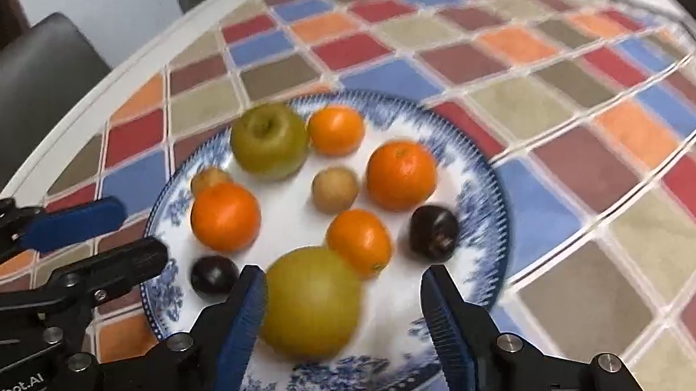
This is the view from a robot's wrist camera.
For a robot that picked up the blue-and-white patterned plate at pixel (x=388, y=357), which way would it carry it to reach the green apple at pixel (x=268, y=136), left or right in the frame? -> Left
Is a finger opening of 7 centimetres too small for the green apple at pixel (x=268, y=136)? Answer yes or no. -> No
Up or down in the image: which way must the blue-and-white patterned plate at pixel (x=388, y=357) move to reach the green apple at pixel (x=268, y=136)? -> Up
